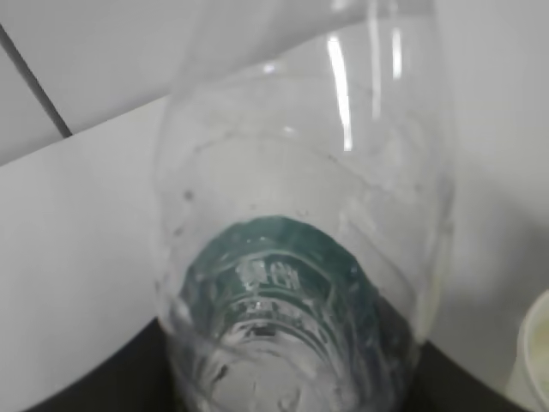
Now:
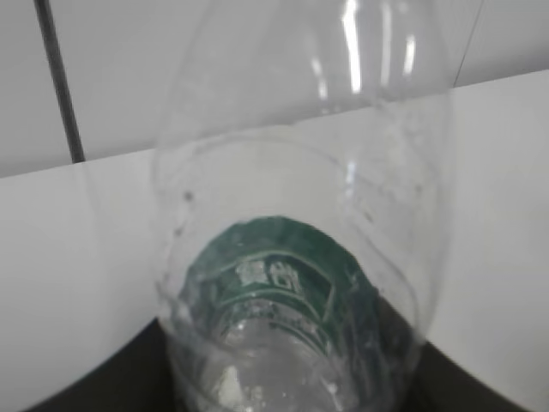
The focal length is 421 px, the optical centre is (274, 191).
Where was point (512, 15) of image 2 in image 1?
out of view
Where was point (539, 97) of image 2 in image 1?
[476, 13]
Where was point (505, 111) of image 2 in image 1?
[434, 38]
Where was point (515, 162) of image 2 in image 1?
[419, 102]
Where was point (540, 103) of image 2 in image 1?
[473, 21]
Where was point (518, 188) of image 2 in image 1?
[411, 130]
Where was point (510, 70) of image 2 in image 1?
out of view
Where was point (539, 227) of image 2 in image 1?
[414, 167]
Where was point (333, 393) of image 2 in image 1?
on the gripper
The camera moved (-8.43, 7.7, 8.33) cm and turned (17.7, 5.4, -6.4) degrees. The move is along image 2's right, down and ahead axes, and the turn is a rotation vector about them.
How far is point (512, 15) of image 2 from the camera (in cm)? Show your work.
Match in image 1: out of view, so can't triangulate
Depth ≈ 45.3 cm
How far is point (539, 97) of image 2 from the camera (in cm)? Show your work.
Match in image 1: (476, 13)
Lens distortion: small
Without the rotation = (476, 13) rotated by (-17.7, -5.4, 6.4) degrees = (427, 175)
Disparity in x = 427 - 539 = -112 px
Pixels from centre = 427 - 274 = 153 px
Depth = (focal length · move right - pixels from centre · move ahead) / disparity = (421 · (-8.43) - 153 · 8.33) / (-112) = (-3549.03 - 1274.49) / (-112) = -4823.52 / (-112) = 43.1 cm
